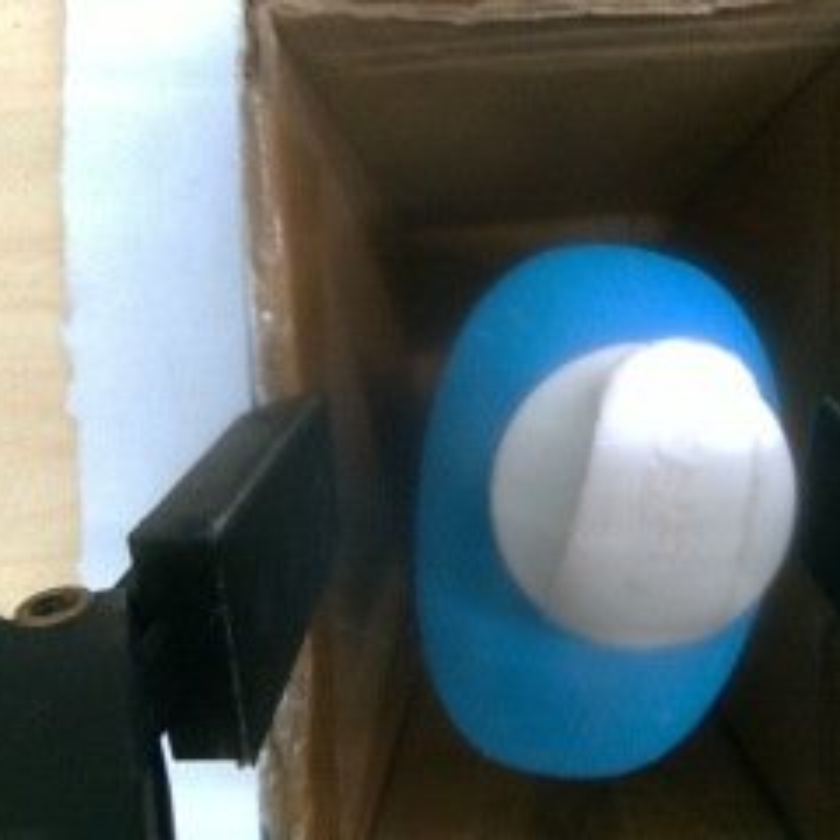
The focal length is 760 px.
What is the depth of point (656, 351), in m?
0.071
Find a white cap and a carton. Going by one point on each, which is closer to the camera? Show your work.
White cap: at (645, 491), depth: about 7.3 cm
Carton: at (722, 131), depth: about 16.3 cm
Comparison: 7.3 < 16.3
Closer to the camera: white cap
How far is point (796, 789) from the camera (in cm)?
15.5
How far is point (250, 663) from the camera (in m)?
0.073
